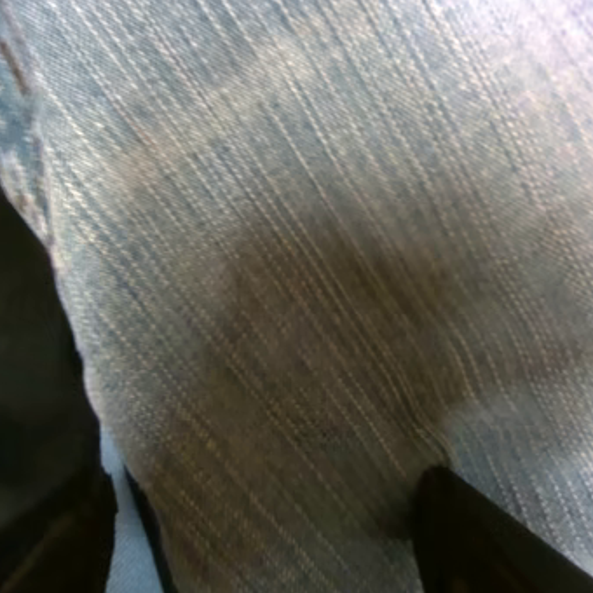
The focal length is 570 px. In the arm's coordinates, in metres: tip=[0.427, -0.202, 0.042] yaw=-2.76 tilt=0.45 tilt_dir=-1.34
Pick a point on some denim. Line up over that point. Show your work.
Denim: at (419, 206)
Spot straight below the gripper: (260, 498)
Gap right in the image ~ 0.025 m
Gap up in the image ~ 0.048 m
Image right, in the arm's axes = (cos(yaw), sin(yaw)) = (cos(-2.76), sin(-2.76)) = (-0.928, -0.372)
Image up, in the arm's axes = (-sin(yaw), cos(yaw)) = (0.372, -0.928)
Move = gap right * image right + gap up * image up = 0.025 * (-0.928, -0.372) + 0.048 * (0.372, -0.928) = (-0.005, -0.054) m
Goal = tip + move = (0.427, -0.202) + (-0.005, -0.054) = (0.422, -0.256) m
Distance to move = sqrt((-0.005)**2 + (-0.054)**2) = 0.054 m
Lined up already (within 0.02 m)? 0.054 >= 0.02, so no
